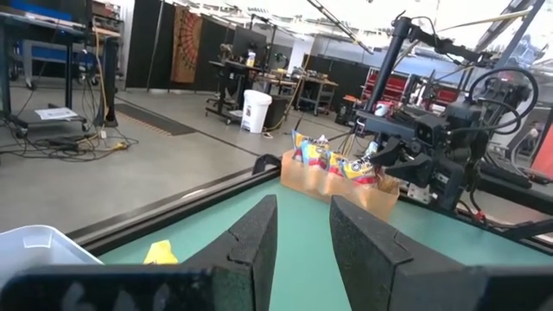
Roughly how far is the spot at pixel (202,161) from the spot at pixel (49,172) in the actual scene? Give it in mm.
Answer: About 1301 millimetres
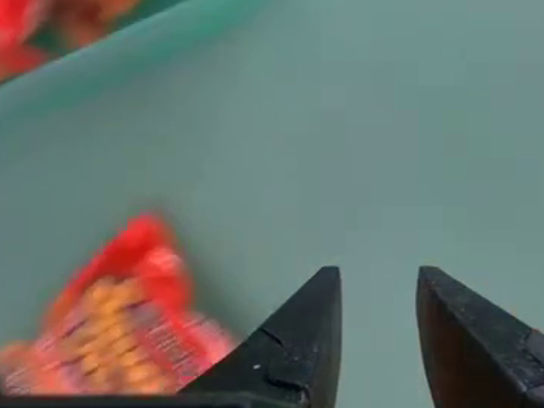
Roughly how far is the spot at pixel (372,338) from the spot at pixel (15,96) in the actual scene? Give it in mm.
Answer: About 218 millimetres
